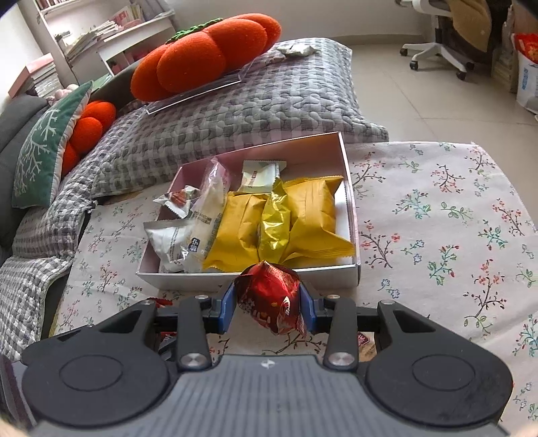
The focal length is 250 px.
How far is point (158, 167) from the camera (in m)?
0.42
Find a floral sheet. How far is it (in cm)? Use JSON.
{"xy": [449, 246], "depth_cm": 21.6}
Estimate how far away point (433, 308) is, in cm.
18.9
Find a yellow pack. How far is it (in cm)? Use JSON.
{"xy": [311, 198], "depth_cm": 24.9}
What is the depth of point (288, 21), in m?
1.47
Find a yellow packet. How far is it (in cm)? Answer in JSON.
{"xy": [275, 216], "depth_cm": 23.8}
